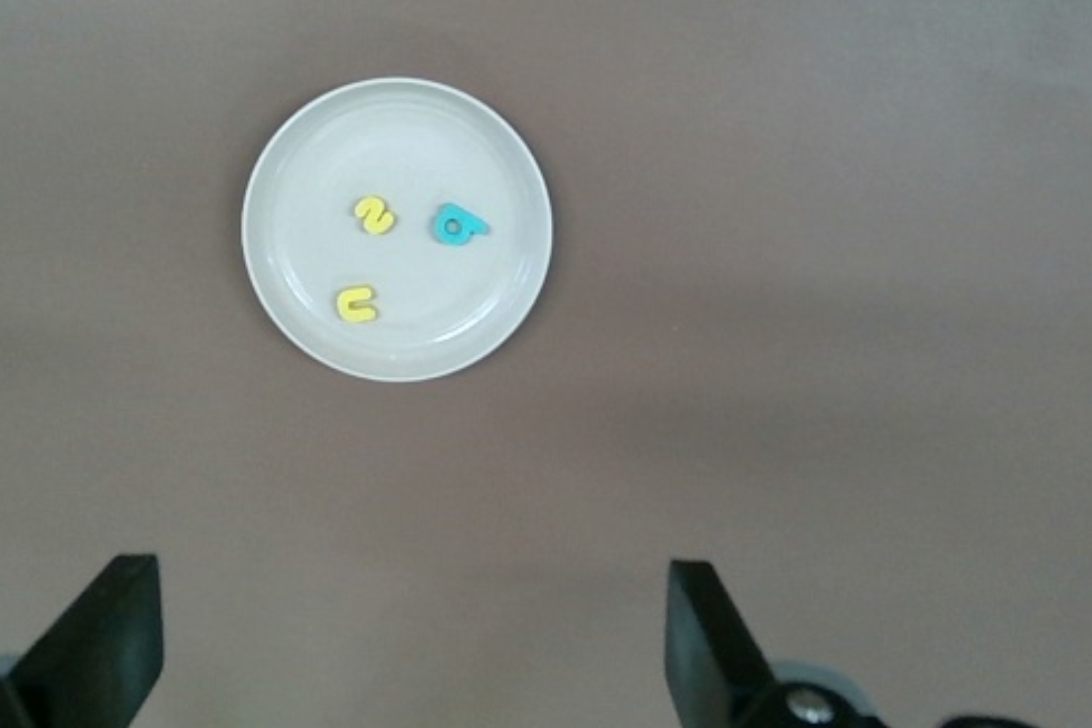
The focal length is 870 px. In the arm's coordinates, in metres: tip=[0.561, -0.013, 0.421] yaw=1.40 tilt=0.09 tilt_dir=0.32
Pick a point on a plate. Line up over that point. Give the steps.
Plate: pixel (396, 217)
Spot straight below the gripper: (427, 229)
Gap right in the picture ≈ -0.021 m
Gap up in the picture ≈ 0.009 m
Picture right, in the arm's axes = (cos(yaw), sin(yaw)) = (cos(1.40), sin(1.40)) = (0.170, 0.985)
Picture up, in the arm's axes = (-sin(yaw), cos(yaw)) = (-0.985, 0.170)
Move = gap right * picture right + gap up * picture up = -0.021 * (0.170, 0.985) + 0.009 * (-0.985, 0.170) = (-0.012, -0.019) m
New position = tip + move = (0.561, -0.013) + (-0.012, -0.019) = (0.549, -0.032) m
Distance to move = sqrt((-0.012)^2 + (-0.019)^2) = 0.022 m
Lined up already (within 0.02 m)? 0.022 >= 0.02, so no
